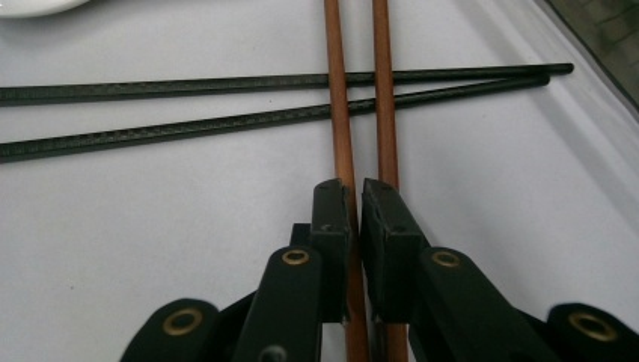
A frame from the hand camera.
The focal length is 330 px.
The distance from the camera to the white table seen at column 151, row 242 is 4 in.
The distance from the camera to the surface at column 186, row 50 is 5 in.
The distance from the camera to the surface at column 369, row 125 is 5 in.
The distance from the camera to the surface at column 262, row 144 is 5 in.
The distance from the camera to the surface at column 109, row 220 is 5 in.
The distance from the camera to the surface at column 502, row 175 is 5 in.
